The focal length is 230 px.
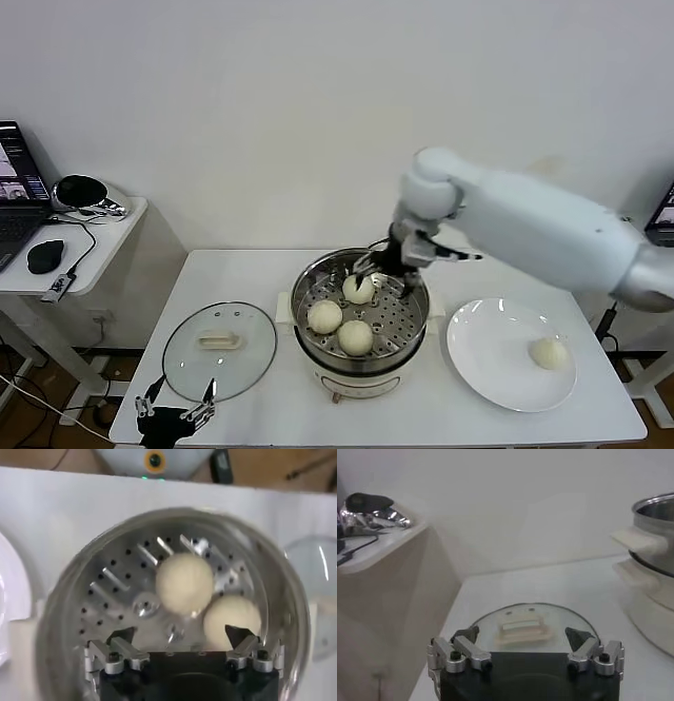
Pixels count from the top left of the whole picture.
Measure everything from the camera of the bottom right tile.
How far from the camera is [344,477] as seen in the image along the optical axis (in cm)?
67.6

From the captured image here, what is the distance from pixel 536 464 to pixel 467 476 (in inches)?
7.77

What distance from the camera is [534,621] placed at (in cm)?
41.3

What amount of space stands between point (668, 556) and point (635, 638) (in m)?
0.179

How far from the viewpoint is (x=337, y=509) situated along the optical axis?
678 millimetres

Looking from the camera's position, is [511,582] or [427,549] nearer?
[511,582]

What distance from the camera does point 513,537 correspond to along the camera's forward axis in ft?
2.332

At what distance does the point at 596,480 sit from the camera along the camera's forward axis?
62.2cm

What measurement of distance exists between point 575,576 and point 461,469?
445 millimetres

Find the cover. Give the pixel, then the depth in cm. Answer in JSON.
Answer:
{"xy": [524, 628], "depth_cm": 41.5}

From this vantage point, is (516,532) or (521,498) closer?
(521,498)

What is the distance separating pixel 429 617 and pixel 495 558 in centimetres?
36.0

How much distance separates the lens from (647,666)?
1.133 ft

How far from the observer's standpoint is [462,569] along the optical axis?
774 mm

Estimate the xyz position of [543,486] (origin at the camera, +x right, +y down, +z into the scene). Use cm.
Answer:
(10.8, -25.3, 64.0)

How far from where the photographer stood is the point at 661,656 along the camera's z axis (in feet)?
1.167

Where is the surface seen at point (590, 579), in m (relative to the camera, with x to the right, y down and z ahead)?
(0.232, 0.012, 0.609)

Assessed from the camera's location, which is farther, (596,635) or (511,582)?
(511,582)
